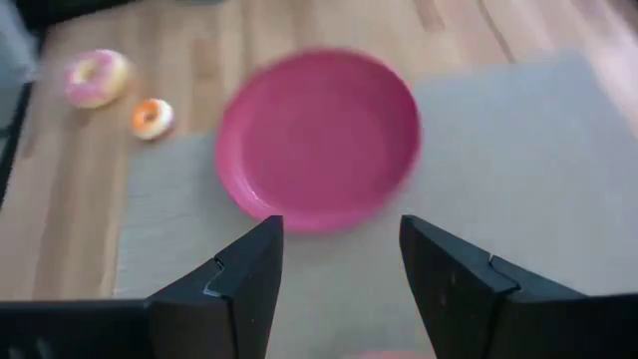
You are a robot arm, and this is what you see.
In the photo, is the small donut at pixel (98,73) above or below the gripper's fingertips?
above

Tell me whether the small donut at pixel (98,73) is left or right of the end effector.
left

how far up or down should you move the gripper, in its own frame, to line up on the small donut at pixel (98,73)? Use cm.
up: 4.0

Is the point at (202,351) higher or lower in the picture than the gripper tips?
lower

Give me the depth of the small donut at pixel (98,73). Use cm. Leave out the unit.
39.2

